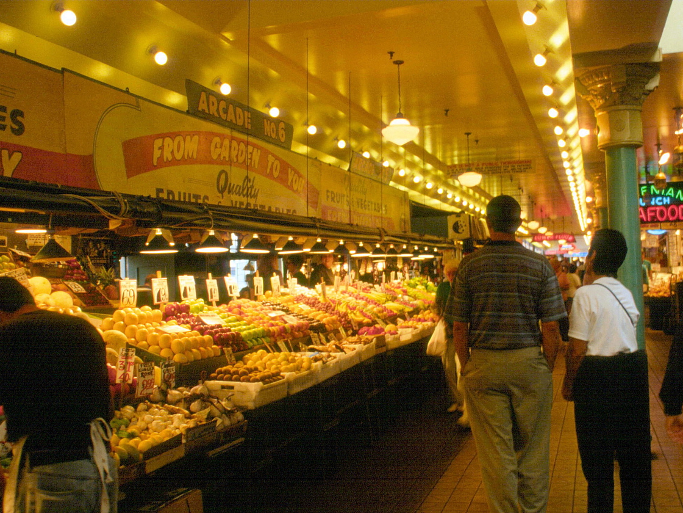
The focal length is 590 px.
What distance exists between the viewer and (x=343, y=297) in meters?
10.6

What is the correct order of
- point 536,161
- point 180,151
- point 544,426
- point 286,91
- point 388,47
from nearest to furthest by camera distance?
1. point 544,426
2. point 180,151
3. point 388,47
4. point 286,91
5. point 536,161

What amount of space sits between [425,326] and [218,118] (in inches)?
200

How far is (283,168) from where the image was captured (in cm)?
806

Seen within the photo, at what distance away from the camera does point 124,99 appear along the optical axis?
5477 millimetres

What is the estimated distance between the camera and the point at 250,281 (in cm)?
1388

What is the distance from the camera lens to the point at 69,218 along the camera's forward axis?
3916 mm

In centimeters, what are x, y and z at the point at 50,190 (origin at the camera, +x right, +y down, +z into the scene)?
(-178, -41, 358)

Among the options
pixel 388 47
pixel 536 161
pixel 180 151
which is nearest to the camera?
pixel 180 151

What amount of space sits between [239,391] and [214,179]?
2.70 meters

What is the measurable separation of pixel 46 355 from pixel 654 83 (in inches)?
256

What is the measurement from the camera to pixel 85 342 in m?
2.91

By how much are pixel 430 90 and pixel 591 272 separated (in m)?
5.71

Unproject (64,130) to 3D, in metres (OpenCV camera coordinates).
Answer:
(-2.28, -1.04, 4.82)

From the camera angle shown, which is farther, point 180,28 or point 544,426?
point 180,28

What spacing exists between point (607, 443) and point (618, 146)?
386 cm

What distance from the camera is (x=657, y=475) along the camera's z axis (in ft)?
18.1

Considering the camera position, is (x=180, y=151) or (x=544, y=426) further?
(x=180, y=151)

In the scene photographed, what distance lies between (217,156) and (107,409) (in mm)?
4213

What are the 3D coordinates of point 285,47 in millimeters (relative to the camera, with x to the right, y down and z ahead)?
(-702, -2617, 7402)

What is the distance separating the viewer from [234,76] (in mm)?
8323

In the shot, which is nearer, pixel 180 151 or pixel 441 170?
pixel 180 151

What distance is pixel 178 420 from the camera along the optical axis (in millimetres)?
4383
